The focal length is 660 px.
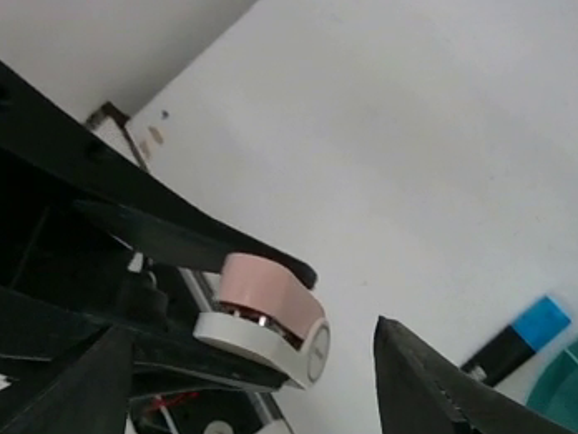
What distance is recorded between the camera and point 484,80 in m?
0.54

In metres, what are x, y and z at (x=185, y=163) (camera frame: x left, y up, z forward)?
(0.104, 0.053, 0.661)

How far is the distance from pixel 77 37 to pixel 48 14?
39 millimetres

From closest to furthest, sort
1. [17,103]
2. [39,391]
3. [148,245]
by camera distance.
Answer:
[39,391] < [17,103] < [148,245]

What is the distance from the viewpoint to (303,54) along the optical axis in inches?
25.14

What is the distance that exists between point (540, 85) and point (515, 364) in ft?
0.72

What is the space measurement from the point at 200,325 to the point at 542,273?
346mm

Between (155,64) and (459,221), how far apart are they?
396 mm

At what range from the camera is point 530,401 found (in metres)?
0.36

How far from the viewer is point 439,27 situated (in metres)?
0.58

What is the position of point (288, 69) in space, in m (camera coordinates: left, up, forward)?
(0.001, 0.142, 0.642)

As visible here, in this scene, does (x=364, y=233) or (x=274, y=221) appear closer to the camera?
(x=364, y=233)

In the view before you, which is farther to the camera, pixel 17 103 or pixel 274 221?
pixel 274 221

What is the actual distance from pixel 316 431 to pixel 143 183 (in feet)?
1.17

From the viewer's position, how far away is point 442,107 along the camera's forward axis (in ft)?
1.81

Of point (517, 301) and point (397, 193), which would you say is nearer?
point (517, 301)

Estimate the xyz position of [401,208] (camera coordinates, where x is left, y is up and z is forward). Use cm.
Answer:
(-9.1, 0.6, 53.8)

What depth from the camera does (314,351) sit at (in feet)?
0.72

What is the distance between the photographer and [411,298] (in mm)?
507

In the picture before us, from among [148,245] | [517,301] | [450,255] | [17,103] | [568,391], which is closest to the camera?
[17,103]

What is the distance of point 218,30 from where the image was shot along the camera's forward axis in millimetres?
740

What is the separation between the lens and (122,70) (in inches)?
28.24

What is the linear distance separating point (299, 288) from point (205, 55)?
1.766 ft
